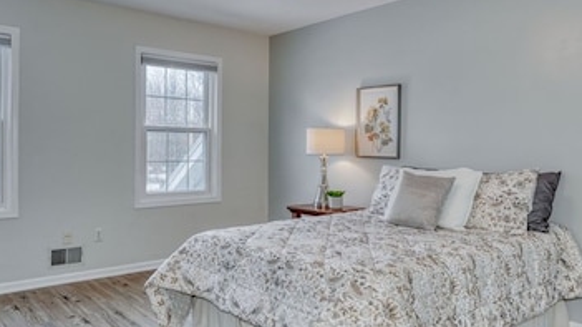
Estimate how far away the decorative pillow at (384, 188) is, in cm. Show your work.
Edge pixels: (392, 165), (376, 217)
Real span ~ 41.5 cm
Apparent span = sqrt((392 - 376)**2 + (217 - 165)**2) = 54 px
Focal length ~ 500 px
Depth = focal length * real span / apparent span = 500 * 41.5 / 54 = 384.3 cm
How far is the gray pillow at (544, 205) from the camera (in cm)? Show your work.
Edge pixels: (550, 171), (537, 231)
Real span ~ 39.5 cm
Apparent span = sqrt((550 - 537)**2 + (231 - 171)**2) = 61 px
Depth = focal length * real span / apparent span = 500 * 39.5 / 61 = 323.8 cm
